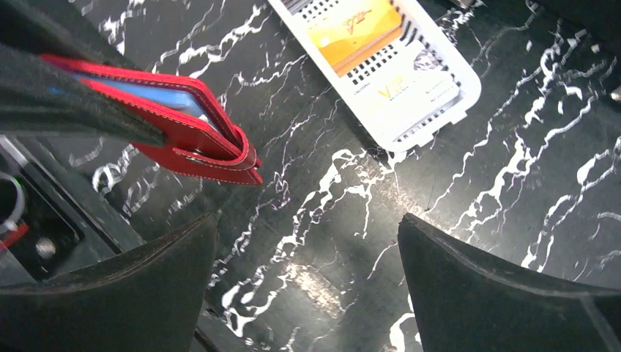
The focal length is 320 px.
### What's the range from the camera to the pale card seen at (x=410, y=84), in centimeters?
30.3 centimeters

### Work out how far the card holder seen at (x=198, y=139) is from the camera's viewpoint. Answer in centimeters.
14.4 centimeters

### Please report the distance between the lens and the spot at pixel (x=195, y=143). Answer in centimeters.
14.9 centimeters

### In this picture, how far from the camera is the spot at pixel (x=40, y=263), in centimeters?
35.5 centimeters

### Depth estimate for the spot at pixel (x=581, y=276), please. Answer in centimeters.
28.3 centimeters

